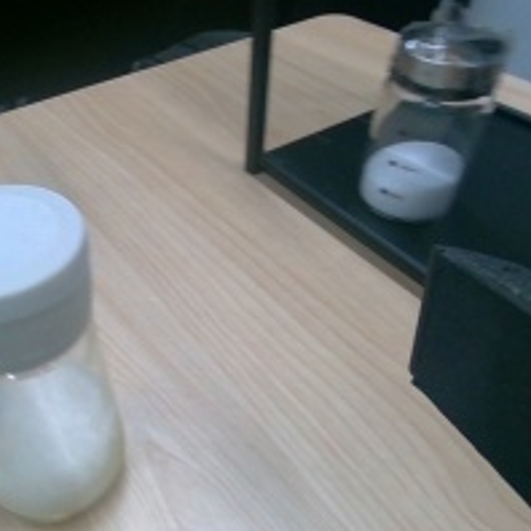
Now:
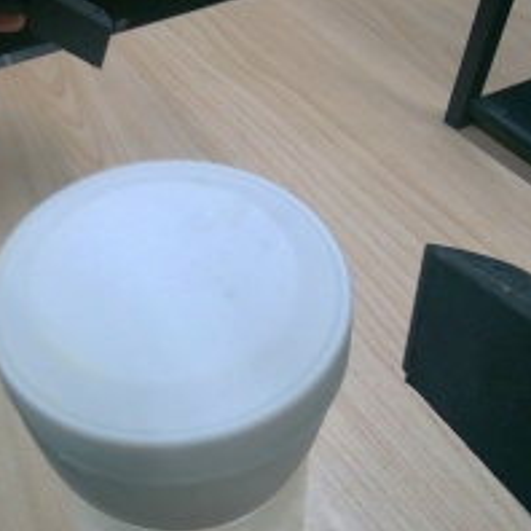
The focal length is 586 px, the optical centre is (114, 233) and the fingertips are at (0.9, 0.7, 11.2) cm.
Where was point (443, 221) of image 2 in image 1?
[238, 238]
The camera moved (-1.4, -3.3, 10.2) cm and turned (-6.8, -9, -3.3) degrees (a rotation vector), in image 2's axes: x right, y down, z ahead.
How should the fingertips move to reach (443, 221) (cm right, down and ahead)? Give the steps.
In image 1: (238, 238)
Lens distortion: small
Without the rotation = (238, 238) rotated by (6.8, 9, 3.3) degrees = (341, 177)
Shift in x = 341 - 443 = -102 px
Pixels from centre = 341 - 114 = 227 px
Depth = (focal length × move right - pixels from centre × move ahead) / shift = (586 × (-1.4) - 227 × 10.2) / (-102) = (-820.4 - 2315.4) / (-102) = -3135.8 / (-102) = 30.7 cm
Right of the camera ≈ 17.4 cm
Down from the camera ≈ -0.7 cm
Offset = (right, down, depth) - fingertips = (17.4, -0.7, 30.7) - (0.9, 0.7, 11.2) = (16.5, -1.4, 19.5) cm
If I closed now, would that point be between the fingertips? no
